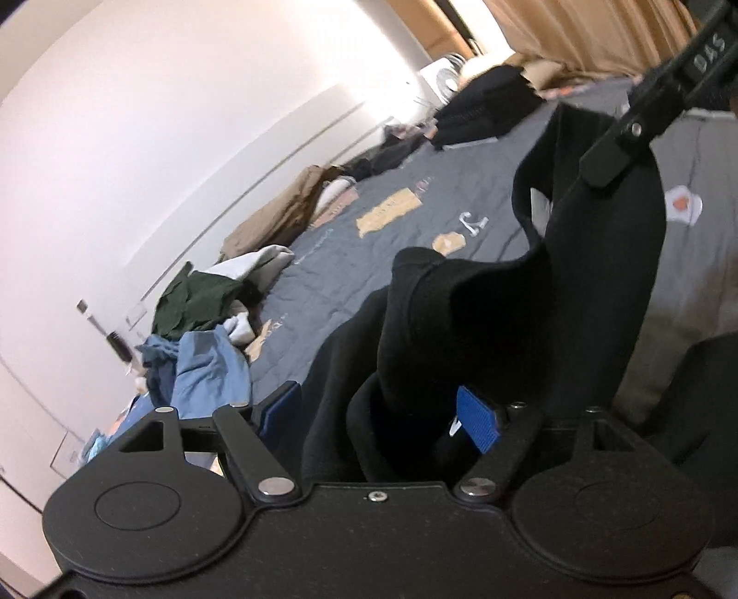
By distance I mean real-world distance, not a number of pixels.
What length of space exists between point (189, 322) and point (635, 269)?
96.9 cm

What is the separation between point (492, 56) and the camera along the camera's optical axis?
4.562ft

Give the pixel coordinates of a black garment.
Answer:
(531, 314)

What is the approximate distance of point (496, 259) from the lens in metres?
0.443

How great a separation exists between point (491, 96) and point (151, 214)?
1.621m

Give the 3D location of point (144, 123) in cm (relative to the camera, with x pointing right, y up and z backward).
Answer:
(-122.2, 94.2, -130.0)

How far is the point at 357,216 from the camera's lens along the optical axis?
1046 mm

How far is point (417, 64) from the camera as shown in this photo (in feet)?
5.901

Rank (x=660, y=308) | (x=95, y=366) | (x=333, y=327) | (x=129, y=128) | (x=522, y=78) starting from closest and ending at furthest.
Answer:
(x=660, y=308) < (x=333, y=327) < (x=522, y=78) < (x=129, y=128) < (x=95, y=366)

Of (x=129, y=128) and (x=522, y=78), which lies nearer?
(x=522, y=78)

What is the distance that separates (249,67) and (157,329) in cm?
146.5

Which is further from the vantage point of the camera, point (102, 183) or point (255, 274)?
point (102, 183)

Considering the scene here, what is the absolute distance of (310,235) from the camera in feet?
4.162

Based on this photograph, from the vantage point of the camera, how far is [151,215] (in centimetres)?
145.1

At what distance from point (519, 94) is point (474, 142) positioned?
21.0cm

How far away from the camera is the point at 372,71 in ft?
5.595

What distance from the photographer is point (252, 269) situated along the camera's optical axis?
111.2cm

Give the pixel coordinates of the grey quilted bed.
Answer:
(323, 286)

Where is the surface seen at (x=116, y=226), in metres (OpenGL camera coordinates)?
(-1.373, 0.404, -1.383)
